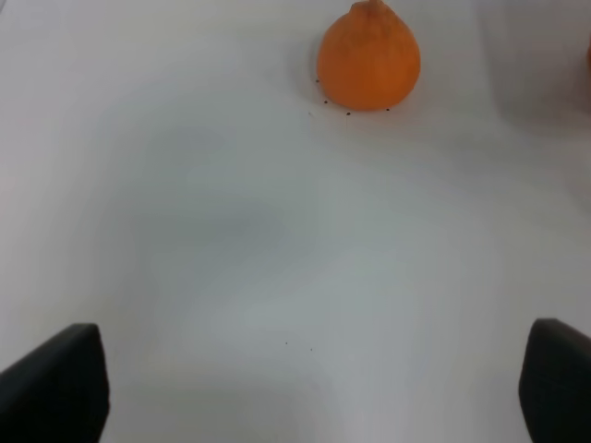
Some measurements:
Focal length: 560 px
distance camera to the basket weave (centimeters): Can't see any basket weave
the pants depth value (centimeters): Not in frame
